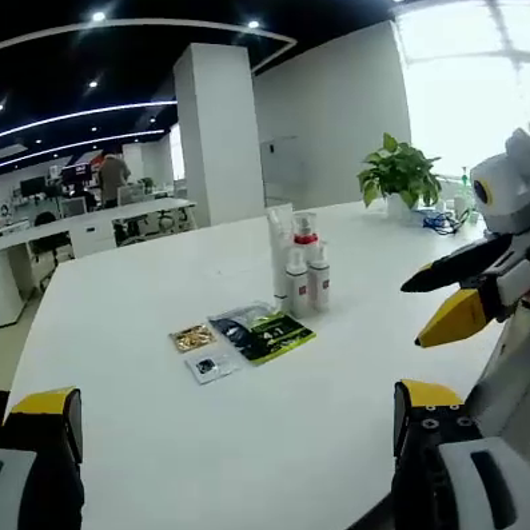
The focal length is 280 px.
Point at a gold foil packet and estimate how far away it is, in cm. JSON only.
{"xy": [198, 337], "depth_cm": 43.8}
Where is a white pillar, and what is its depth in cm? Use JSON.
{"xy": [212, 71], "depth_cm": 251.0}
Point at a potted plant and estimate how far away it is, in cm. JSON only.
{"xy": [399, 176], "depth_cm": 95.7}
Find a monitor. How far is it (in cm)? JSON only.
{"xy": [31, 187], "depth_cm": 415.6}
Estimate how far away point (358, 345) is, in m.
0.366
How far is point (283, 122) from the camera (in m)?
3.304
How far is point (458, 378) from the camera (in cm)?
25.0
